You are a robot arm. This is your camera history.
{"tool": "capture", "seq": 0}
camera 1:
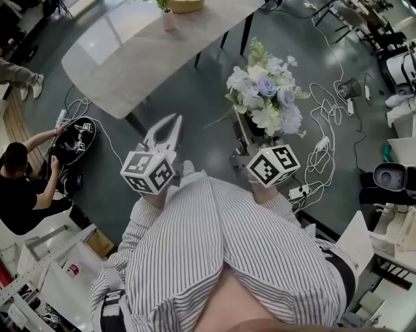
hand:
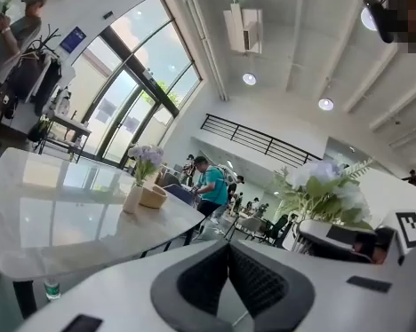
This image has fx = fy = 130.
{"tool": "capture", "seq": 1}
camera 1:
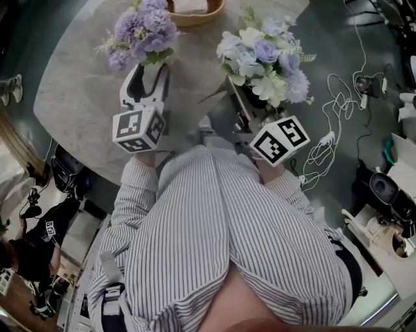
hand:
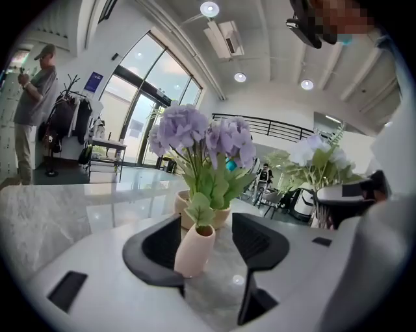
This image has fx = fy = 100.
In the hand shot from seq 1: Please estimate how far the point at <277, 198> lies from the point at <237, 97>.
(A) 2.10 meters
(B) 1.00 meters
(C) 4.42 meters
C
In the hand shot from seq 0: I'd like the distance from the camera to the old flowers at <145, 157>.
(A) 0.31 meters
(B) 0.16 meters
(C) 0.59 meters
C
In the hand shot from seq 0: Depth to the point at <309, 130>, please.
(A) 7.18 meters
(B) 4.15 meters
B
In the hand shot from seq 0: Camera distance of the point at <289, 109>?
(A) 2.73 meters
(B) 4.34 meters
B
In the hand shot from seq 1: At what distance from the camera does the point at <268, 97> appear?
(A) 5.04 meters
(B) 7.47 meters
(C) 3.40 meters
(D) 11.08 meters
C
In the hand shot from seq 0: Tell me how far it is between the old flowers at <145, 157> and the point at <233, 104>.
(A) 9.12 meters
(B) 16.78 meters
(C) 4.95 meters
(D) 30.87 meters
C
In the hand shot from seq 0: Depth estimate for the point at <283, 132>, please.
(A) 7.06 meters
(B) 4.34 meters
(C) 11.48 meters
B
